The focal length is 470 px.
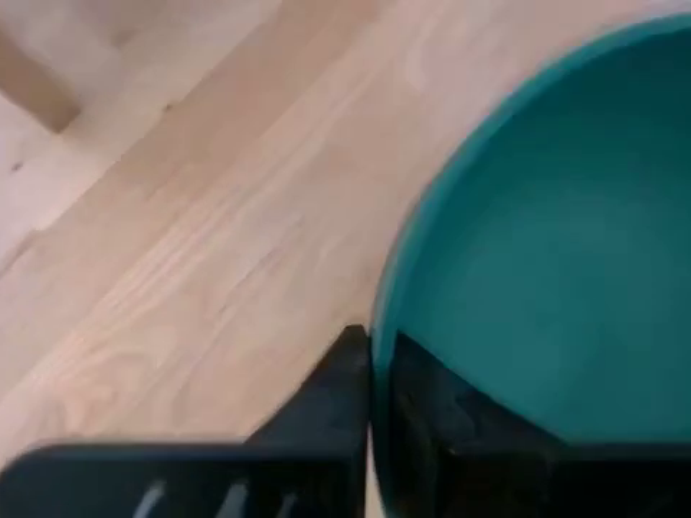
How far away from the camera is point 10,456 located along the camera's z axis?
0.714 feet

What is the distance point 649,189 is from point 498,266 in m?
0.050

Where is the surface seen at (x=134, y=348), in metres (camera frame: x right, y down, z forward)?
(-0.104, 0.045, 0.227)

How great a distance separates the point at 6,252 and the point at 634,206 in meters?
0.276

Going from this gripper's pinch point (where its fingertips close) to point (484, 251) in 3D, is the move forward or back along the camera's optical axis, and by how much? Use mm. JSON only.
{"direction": "forward", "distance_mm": 20}

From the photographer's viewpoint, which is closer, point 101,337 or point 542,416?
point 542,416

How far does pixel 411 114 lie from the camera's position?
249mm

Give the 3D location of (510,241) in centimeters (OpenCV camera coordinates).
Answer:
(4.6, -0.5, 13.1)

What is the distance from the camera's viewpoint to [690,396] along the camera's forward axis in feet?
0.479

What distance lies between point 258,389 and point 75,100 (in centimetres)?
18.3

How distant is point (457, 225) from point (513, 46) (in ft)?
0.593

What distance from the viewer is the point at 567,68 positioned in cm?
9.9

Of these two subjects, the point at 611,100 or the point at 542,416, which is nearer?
the point at 611,100

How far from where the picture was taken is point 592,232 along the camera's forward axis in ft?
0.451

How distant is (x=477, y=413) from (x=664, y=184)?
0.366 feet

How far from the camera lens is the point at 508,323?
0.136 m

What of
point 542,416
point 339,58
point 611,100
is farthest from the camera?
point 339,58

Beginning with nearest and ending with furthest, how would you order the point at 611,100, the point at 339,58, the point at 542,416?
1. the point at 611,100
2. the point at 542,416
3. the point at 339,58

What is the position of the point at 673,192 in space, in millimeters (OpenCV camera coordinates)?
(95, -19, 136)

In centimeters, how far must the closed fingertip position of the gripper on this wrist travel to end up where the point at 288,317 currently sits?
12.6

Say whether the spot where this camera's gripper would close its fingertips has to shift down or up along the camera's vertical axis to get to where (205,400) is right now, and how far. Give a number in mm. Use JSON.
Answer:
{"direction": "down", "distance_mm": 49}

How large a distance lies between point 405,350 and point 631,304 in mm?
96

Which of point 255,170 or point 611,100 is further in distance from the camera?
point 255,170

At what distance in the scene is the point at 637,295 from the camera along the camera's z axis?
5.66 inches

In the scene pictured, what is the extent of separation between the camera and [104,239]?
0.771ft

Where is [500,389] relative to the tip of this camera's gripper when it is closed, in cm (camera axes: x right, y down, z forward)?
(3.8, 1.8, 2.7)

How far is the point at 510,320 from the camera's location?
0.136 m
